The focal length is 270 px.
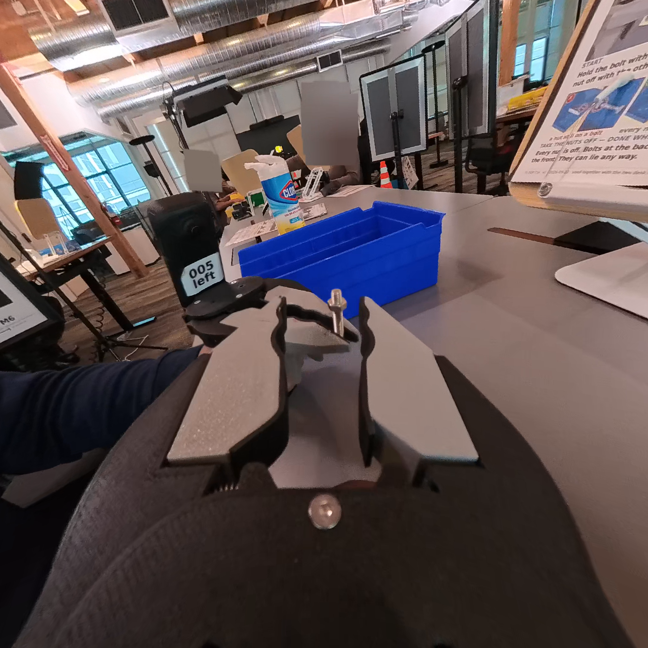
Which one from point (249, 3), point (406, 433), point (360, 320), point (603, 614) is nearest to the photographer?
point (603, 614)

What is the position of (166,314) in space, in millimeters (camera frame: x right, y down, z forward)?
(-1689, -103, 2916)

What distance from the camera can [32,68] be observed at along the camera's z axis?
11.808 ft

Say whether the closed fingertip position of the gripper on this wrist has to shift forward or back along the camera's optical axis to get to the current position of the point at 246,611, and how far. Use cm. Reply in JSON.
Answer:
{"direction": "back", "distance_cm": 11.4}

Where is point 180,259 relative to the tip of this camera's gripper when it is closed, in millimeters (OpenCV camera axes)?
(-117, -39, 68)

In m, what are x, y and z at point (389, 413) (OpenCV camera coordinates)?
(0.018, 0.024, 0.073)

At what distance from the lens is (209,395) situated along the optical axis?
78 millimetres

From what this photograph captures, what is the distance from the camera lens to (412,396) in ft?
0.26

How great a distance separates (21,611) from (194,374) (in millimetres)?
342

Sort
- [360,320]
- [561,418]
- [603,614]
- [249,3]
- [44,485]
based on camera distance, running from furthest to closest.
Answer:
[249,3], [44,485], [561,418], [360,320], [603,614]

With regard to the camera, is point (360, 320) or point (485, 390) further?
point (485, 390)

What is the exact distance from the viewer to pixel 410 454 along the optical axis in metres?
0.06

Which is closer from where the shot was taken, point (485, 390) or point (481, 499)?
point (481, 499)

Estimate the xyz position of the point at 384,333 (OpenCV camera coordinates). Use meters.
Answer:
(0.023, 0.004, 0.104)

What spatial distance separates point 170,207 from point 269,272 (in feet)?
1.06

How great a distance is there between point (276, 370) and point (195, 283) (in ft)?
0.64

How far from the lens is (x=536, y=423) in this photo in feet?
0.68

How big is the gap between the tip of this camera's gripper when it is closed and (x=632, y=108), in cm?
30.5

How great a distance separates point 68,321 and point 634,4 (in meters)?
5.07

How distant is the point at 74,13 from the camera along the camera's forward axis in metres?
3.12

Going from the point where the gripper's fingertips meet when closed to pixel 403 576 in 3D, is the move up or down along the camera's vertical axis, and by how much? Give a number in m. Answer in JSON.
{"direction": "down", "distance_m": 0.053}

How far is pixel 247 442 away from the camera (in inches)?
2.57

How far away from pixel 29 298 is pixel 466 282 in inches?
37.91

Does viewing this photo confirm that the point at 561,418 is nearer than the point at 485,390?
Yes

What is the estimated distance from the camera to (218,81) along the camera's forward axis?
1.28 meters

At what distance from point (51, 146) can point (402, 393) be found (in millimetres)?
5694

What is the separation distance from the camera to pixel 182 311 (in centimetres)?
280.4
